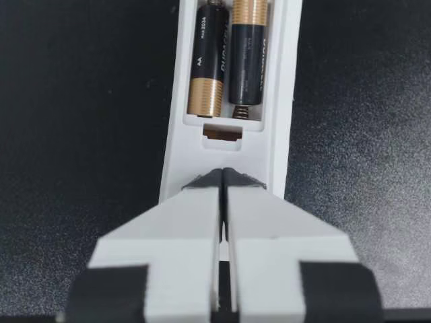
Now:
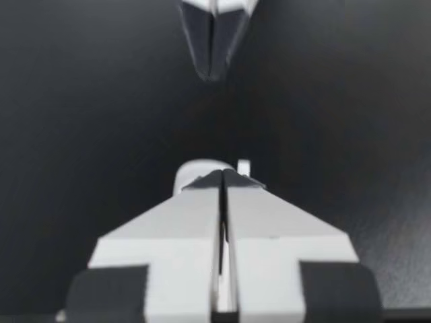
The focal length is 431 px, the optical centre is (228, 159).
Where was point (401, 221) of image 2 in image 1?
out of view
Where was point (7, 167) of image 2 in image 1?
out of view
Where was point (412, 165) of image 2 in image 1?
out of view
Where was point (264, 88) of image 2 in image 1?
out of view
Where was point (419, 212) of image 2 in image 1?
out of view
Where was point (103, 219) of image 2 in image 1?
[70, 28]
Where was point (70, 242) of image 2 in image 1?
[21, 63]
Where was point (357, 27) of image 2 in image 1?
out of view
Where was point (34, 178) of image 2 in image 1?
out of view
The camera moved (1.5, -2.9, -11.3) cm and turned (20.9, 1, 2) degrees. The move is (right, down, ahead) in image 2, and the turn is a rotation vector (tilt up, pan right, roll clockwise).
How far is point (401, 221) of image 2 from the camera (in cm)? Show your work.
Same point in image 1: out of view, so can't triangulate
Estimated depth ≈ 33.2 cm
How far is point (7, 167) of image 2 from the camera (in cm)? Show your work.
Same point in image 1: out of view, so can't triangulate
Estimated depth ≈ 33.6 cm
